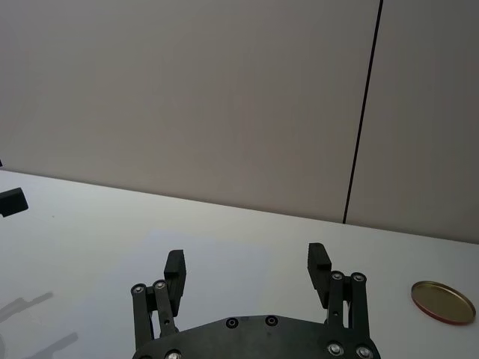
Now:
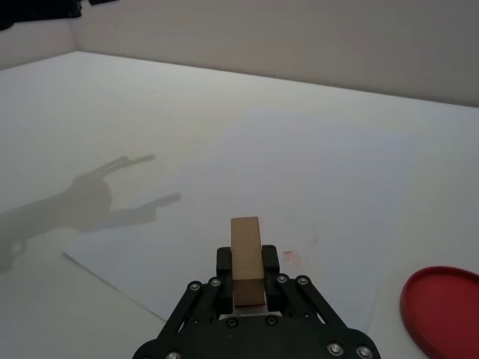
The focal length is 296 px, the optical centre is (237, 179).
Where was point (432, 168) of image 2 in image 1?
[279, 277]
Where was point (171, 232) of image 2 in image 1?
out of view
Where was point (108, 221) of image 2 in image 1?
out of view
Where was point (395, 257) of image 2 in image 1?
out of view
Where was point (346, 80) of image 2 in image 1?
[223, 199]
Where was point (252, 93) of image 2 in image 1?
[147, 213]
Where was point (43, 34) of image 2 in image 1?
out of view
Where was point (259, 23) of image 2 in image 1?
[151, 155]
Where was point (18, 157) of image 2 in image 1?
out of view
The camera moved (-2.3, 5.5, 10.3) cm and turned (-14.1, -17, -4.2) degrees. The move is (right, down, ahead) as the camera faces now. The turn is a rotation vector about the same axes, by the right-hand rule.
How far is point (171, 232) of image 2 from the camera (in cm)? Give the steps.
Match in image 1: out of view, so can't triangulate
Depth by eye ≈ 23.9 cm
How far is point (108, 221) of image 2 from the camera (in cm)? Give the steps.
Match in image 1: out of view, so can't triangulate
Depth by eye ≈ 25.1 cm
